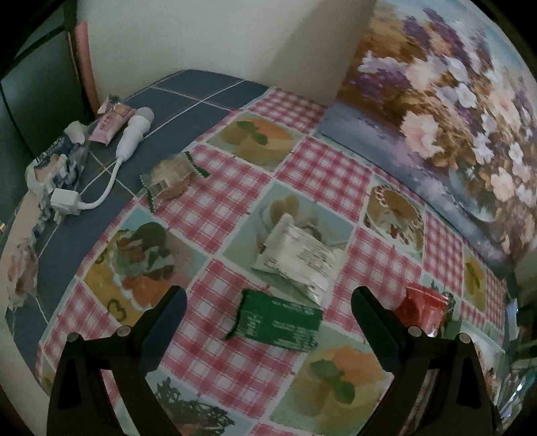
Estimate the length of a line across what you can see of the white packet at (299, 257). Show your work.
True size: about 8.4 cm
Edge pixels: (266, 238), (335, 278)
Size in the image = sqrt((335 - 266)^2 + (278 - 238)^2) = 80 px
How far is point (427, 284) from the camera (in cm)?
22.0
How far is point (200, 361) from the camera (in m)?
0.154
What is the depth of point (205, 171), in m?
0.232
